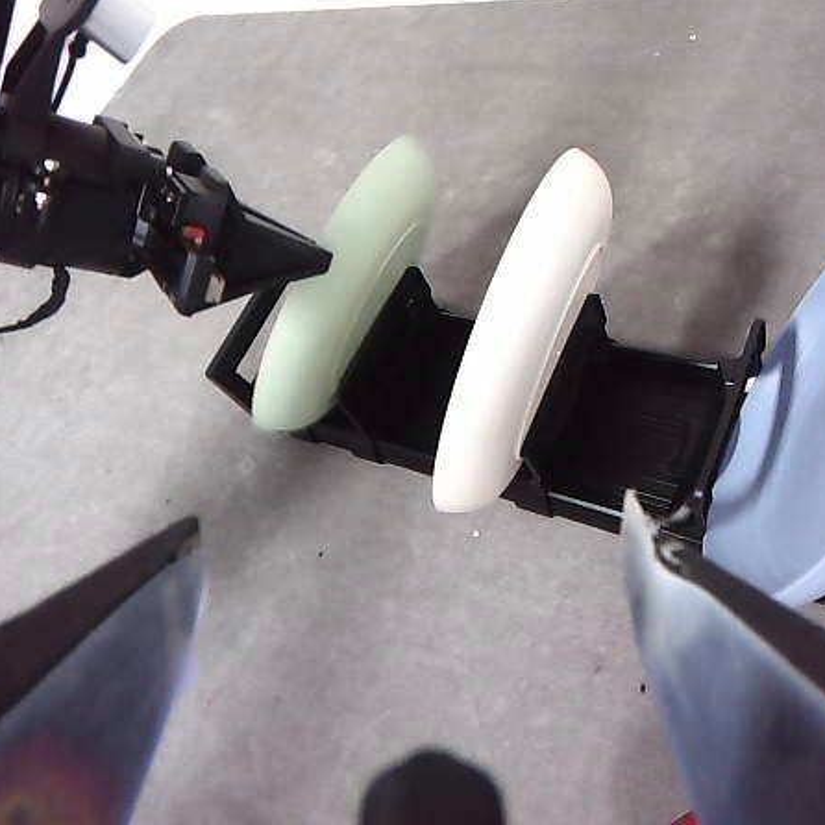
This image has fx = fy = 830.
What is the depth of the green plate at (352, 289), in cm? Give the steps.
True size ~ 18.1 cm
Opposite edges: (263, 428), (425, 149)
Apparent size = sqrt((425 - 263)**2 + (428 - 149)**2) = 323 px
Distance from the camera = focal length * true size / apparent size = 830 * 18.1 / 323 = 46.5 cm
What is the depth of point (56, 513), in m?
0.646
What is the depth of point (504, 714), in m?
0.443
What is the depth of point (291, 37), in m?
0.881
